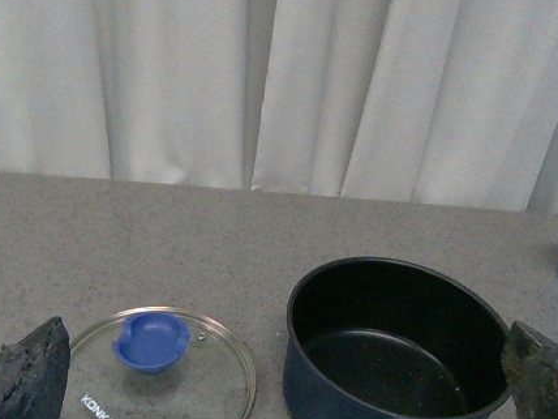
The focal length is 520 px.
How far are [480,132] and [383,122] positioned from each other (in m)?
0.130

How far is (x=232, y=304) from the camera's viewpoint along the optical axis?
1.710 feet

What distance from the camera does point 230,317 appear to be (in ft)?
1.658

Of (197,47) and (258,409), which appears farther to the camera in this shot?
(197,47)

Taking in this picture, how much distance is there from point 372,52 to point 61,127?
40.8 centimetres

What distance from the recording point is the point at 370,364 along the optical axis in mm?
463

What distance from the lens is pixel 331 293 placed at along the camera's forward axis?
461mm

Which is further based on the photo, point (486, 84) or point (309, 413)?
point (486, 84)

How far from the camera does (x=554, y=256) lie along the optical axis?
0.673 meters

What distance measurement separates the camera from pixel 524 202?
767mm

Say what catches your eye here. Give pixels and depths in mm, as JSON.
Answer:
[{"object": "pot", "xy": [398, 366], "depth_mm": 465}]

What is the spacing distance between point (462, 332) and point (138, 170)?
18.61 inches

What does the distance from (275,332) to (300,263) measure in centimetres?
12.1

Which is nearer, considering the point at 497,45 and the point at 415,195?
the point at 497,45

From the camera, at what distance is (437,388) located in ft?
1.471

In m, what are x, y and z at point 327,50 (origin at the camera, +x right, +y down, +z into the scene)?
(0.057, -0.189, 0.640)

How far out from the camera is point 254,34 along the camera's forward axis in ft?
2.100

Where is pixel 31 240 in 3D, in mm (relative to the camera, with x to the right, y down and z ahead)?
(-285, 36, 577)
